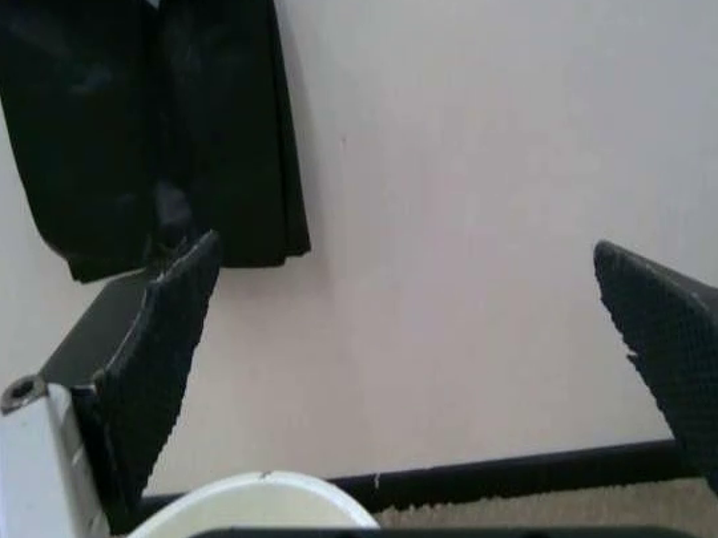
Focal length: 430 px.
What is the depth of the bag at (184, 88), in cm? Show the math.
Real span ≈ 28.9 cm
Edge pixels: (4, 114), (283, 74)
Span in the image = √((283 − 4)² + (114 − 74)²) = 282 px
Depth = focal length × real span / span in the image = 430 × 28.9 / 282 = 44.1 cm
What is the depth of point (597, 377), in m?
0.616
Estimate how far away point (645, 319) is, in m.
0.097
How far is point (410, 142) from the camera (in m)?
0.534
